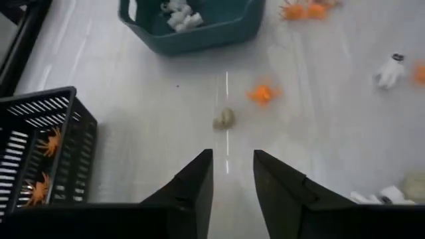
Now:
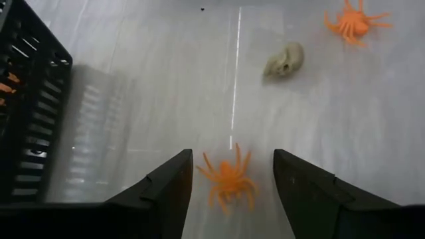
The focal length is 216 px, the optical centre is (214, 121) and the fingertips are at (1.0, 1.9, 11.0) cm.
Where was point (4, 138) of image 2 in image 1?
[68, 175]
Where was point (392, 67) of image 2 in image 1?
[284, 119]
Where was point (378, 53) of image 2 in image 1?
[278, 111]
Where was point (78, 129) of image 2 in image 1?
[102, 167]
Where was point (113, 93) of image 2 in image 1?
[124, 142]
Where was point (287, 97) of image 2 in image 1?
[226, 140]
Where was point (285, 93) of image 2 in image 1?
[226, 138]
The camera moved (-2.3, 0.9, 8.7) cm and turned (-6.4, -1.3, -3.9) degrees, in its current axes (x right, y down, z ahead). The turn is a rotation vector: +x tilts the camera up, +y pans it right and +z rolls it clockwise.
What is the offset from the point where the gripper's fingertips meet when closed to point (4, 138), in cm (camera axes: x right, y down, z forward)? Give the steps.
Same point in image 1: (68, 175)
Lens distortion: small
Corrected for the turn = (68, 175) rotated by (6.4, 1.3, 3.9) degrees = (75, 140)
Parallax in x = 75 - 4 = 71 px
Pixels from centre = 75 - 214 = -139 px
Depth = (focal length * move right - pixels from centre * move ahead) / parallax = (216 * (-2.3) - (-139) * 8.7) / 71 = (-496.8 - (-1209.3)) / 71 = 712.5 / 71 = 10.0 cm
Right of the camera = (x - centre x) * depth / focal length = (4 - 214) * 10.0 / 216 = -9.7 cm
Down from the camera = (y - centre y) * depth / focal length = (138 - 121) * 10.0 / 216 = 0.8 cm
Offset = (right, down, depth) - fingertips = (-9.7, 0.8, 10.0) - (1.0, 1.9, 11.0) = (-10.7, -1.1, -1.0) cm
Would closing now pinch that exact spot? no
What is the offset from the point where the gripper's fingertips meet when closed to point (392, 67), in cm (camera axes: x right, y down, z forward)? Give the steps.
Same point in image 1: (284, 119)
Lens distortion: small
Corrected for the turn = (284, 119) rotated by (6.4, 1.3, 3.9) degrees = (291, 100)
Parallax in x = 291 - 392 = -101 px
Pixels from centre = 291 - 214 = 77 px
Depth = (focal length * move right - pixels from centre * move ahead) / parallax = (216 * (-2.3) - 77 * 8.7) / (-101) = (-496.8 - 669.9) / (-101) = -1166.7 / (-101) = 11.6 cm
Right of the camera ~ 9.7 cm
Down from the camera ~ -3.0 cm
Offset = (right, down, depth) - fingertips = (9.7, -3.0, 11.6) - (1.0, 1.9, 11.0) = (8.7, -4.9, 0.6) cm
Would closing now pinch that exact spot? no
